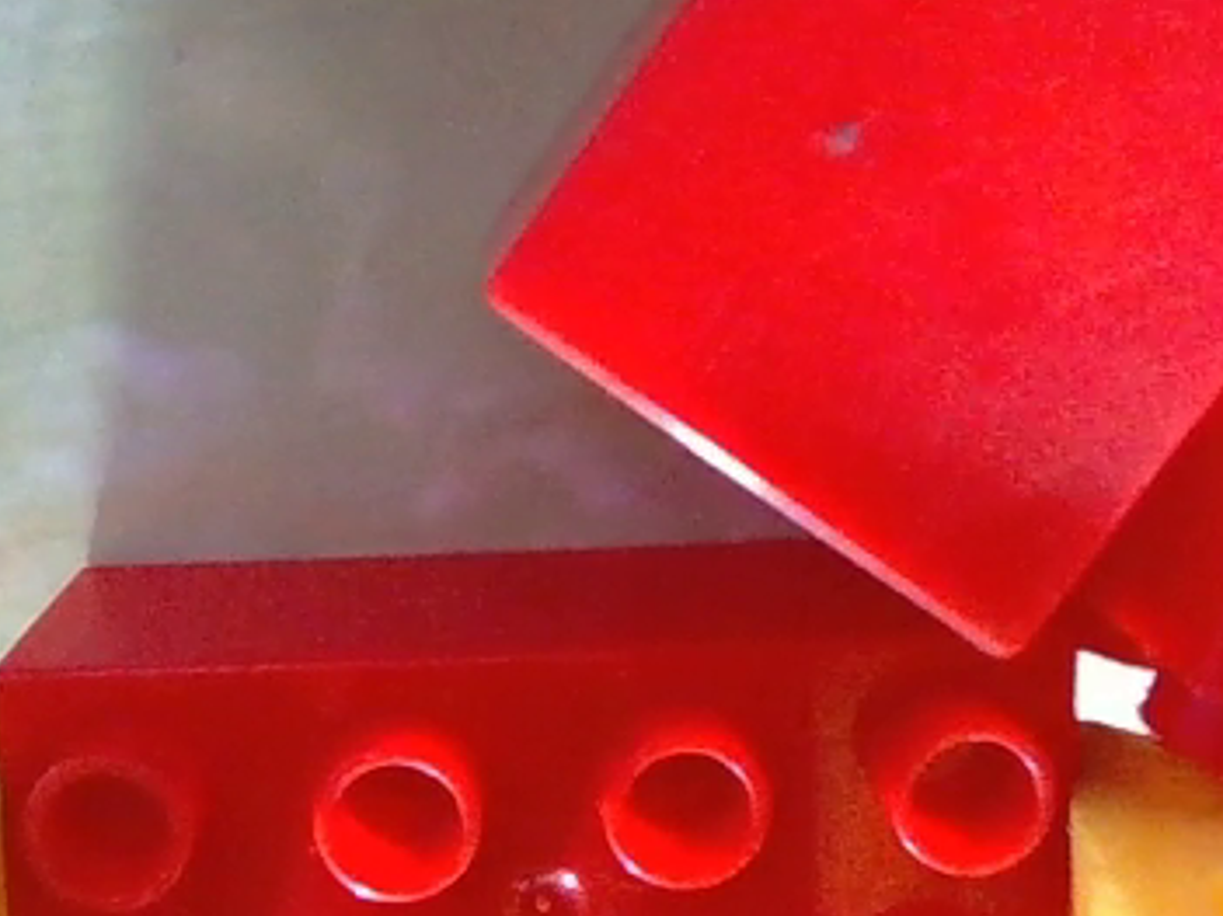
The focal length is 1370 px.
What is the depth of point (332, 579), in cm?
9.2
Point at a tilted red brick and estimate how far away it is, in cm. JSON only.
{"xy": [977, 151], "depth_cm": 6.3}
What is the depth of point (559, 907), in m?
0.076
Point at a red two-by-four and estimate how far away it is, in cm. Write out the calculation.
Pixel: (524, 830)
Endpoints: (5, 835), (1067, 835)
Apparent size = 1067 - 5 = 1062 px
Physical size ≈ 5.9 cm
Distance from the camera = focal length × physical size / apparent size = 1370 × 5.9 / 1062 = 7.6 cm
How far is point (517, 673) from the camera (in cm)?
7.6
